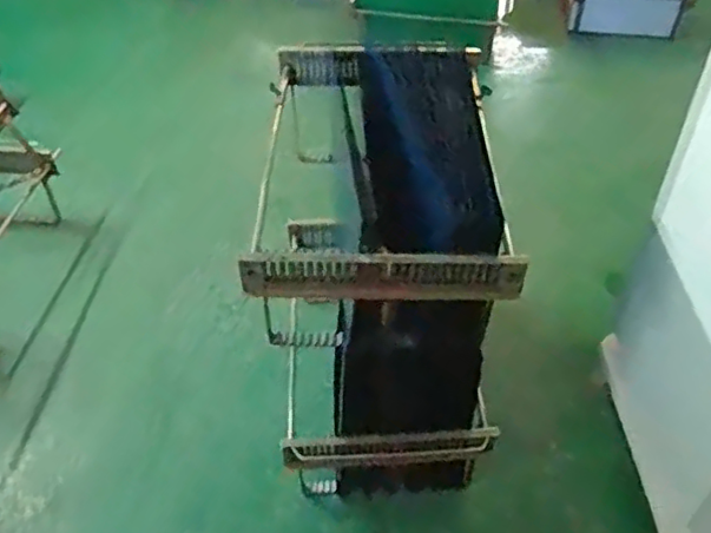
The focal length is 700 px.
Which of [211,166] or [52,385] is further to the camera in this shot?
[211,166]

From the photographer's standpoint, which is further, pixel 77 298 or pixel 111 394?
pixel 77 298

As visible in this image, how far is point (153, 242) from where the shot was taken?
220.7cm

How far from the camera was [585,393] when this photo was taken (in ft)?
5.558

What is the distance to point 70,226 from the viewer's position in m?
2.300

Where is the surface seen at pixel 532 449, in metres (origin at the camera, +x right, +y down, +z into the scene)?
(0.422, 0.437, 1.661)

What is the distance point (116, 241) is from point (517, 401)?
132.6cm

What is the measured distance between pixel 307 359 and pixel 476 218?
1.813 feet

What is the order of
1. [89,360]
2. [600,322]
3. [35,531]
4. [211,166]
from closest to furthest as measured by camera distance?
[35,531] < [600,322] < [89,360] < [211,166]

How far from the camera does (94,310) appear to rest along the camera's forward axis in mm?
2029

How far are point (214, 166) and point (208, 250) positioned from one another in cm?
46.9

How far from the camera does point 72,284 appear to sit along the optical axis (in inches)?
82.55

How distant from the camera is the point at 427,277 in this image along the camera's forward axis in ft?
3.577

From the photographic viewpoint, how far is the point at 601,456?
5.379 feet

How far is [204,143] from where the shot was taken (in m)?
2.590

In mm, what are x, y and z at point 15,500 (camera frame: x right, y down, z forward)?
(-739, 510, 1562)

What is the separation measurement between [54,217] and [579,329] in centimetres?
166.0

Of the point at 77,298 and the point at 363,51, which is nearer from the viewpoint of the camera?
the point at 363,51

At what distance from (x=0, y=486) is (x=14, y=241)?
925mm

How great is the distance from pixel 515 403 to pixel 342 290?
773 millimetres

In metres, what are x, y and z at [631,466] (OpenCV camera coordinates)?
(0.653, 0.473, 1.639)

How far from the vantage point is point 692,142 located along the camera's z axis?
1.349m

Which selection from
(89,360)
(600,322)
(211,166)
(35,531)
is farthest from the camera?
(211,166)
